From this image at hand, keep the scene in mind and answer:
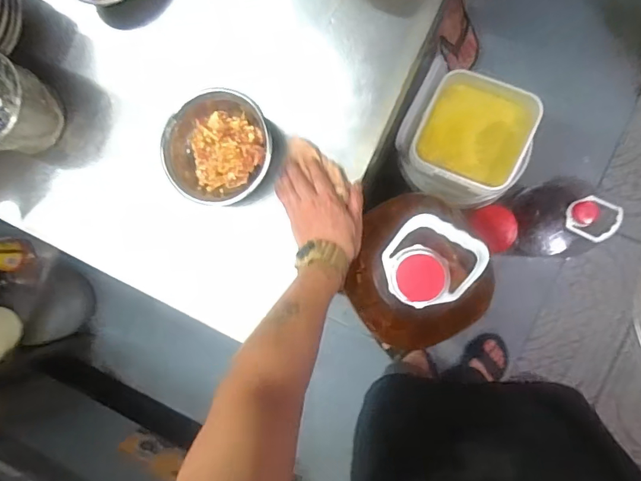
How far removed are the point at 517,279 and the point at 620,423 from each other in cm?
50.9

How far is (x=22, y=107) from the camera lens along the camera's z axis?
2.336 ft

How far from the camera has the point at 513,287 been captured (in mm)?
1425

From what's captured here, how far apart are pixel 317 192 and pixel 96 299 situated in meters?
1.148

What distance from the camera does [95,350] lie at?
1524mm

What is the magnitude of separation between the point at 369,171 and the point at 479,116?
0.365 meters

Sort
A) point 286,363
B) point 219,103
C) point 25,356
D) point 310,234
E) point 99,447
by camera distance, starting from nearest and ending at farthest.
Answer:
point 286,363 → point 310,234 → point 219,103 → point 99,447 → point 25,356

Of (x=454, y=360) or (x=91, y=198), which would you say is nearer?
(x=91, y=198)

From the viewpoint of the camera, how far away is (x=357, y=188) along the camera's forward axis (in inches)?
27.82

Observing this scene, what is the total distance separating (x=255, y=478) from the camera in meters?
0.321

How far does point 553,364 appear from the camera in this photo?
139.3 cm

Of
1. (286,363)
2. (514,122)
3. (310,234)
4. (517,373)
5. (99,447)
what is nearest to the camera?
(286,363)

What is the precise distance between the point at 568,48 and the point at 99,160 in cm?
140.5

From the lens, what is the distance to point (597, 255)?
140.4 centimetres

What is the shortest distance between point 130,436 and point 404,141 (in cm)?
99.2

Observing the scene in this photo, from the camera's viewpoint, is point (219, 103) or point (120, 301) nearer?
point (219, 103)

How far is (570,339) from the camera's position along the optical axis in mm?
1392

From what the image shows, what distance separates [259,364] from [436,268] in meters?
0.294

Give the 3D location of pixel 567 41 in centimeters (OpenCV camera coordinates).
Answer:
(76.0, -61.1, 145.5)

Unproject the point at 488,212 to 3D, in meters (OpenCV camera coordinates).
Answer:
(0.402, -0.068, 1.129)

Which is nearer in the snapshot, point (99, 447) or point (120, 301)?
point (99, 447)

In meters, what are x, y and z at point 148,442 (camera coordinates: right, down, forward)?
(-0.455, 0.533, 1.210)

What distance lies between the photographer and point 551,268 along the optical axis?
1.400 meters
